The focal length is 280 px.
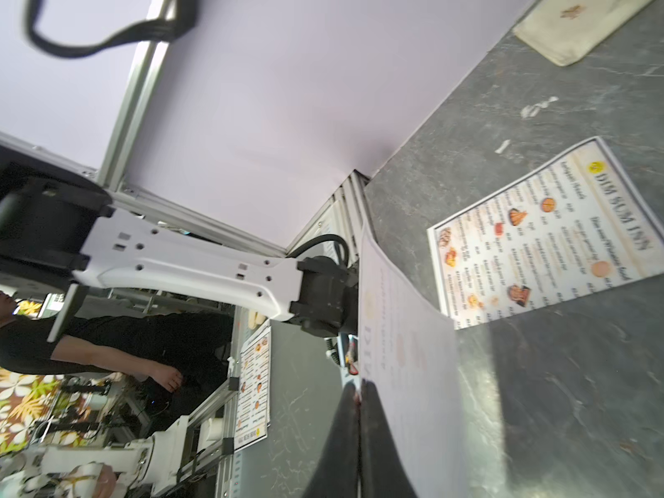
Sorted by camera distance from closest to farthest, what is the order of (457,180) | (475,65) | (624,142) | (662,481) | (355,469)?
(355,469)
(662,481)
(624,142)
(457,180)
(475,65)

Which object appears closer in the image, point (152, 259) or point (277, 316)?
point (152, 259)

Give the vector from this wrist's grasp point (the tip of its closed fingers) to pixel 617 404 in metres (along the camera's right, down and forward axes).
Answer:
(0.206, 0.061, 0.098)

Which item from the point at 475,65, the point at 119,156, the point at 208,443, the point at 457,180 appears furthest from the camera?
the point at 208,443

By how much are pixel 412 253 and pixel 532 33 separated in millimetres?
322

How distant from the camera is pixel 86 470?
57.9 cm

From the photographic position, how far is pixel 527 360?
0.25m

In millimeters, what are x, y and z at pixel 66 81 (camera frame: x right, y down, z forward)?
(-397, -235, 452)

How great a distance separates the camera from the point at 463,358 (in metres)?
0.30

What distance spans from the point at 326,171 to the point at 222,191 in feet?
0.73

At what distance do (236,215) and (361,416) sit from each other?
0.63 meters

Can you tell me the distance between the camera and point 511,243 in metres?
0.29

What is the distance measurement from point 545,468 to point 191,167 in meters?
0.65

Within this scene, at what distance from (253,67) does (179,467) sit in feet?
2.84

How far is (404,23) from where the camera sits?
1.339ft

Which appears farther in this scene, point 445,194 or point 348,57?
point 348,57

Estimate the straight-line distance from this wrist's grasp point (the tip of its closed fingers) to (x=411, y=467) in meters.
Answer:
0.04

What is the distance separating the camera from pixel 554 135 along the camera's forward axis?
11.35 inches

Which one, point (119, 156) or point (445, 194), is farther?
point (119, 156)

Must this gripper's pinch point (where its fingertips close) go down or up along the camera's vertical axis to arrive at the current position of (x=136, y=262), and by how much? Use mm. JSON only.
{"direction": "up", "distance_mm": 37}

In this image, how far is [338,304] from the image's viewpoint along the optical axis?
1.126 feet

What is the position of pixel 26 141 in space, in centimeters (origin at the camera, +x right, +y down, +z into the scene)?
(-50.9, -16.9, 51.1)

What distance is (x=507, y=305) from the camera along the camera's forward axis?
0.28 meters

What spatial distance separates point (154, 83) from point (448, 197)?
0.46 metres

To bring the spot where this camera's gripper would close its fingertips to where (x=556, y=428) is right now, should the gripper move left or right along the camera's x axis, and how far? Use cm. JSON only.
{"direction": "right", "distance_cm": 17.7}

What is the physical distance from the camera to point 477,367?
28.3 centimetres

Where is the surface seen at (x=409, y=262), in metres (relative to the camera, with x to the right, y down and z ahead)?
(0.117, 0.018, 0.403)
